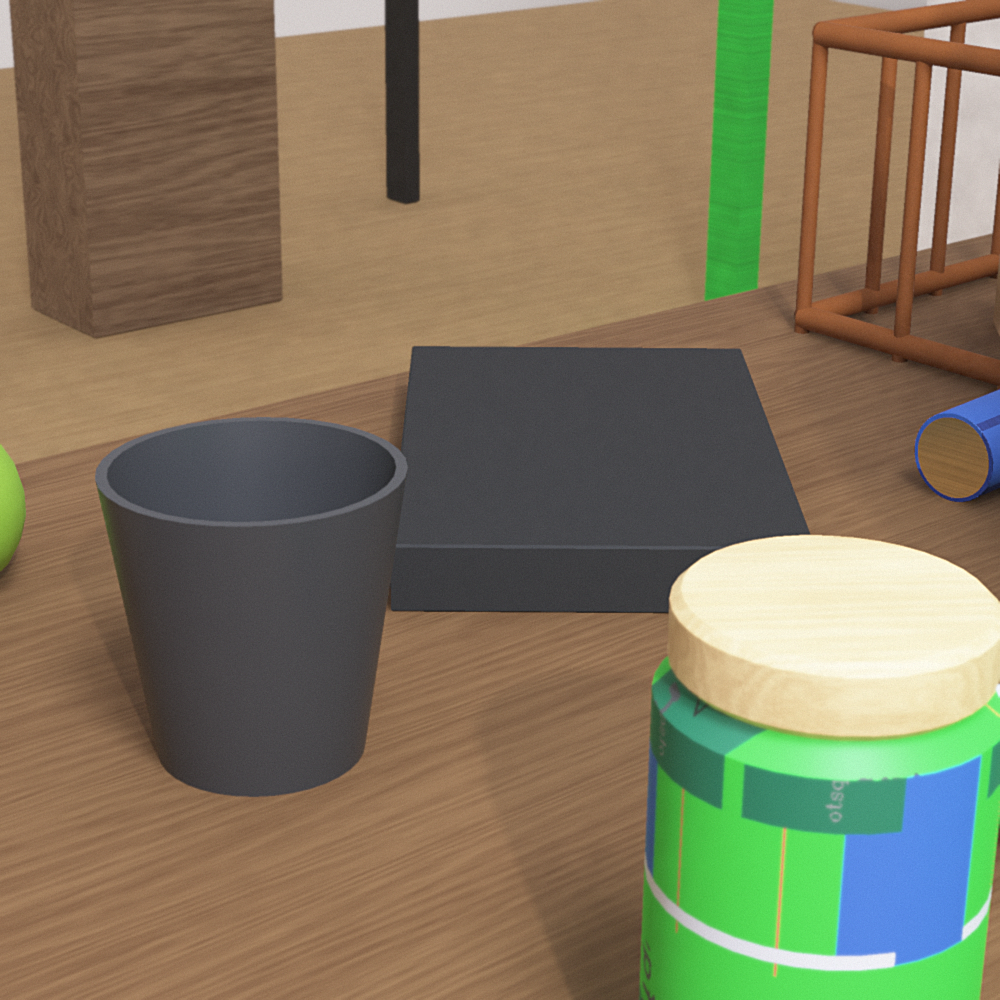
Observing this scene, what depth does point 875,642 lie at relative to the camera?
36.4 cm

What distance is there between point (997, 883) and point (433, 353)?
38.6 centimetres

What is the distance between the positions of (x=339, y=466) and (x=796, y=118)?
426.7 cm

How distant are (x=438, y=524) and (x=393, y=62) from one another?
326.8cm

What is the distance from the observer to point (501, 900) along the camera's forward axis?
510 mm

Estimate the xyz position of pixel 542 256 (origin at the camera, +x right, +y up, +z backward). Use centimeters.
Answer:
(7.2, 41.2, -357.6)

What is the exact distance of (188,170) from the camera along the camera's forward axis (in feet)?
10.26

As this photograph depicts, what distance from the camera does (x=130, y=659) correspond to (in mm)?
632

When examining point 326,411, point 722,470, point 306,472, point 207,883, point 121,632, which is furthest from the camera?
point 326,411

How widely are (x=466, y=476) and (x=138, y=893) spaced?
9.41 inches

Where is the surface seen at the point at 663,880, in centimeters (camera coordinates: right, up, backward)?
(3.0, -7.0, -39.0)

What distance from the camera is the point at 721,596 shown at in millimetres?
381

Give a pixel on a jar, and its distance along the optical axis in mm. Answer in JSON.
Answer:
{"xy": [822, 777], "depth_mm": 360}

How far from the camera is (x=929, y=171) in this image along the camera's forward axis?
6.384 ft

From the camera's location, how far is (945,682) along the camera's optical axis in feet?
1.18

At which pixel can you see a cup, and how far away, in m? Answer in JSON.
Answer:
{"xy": [255, 596], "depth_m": 0.525}

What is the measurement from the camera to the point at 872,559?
15.67 inches

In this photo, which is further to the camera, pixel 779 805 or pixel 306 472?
pixel 306 472

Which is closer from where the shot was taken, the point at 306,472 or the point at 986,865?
the point at 986,865
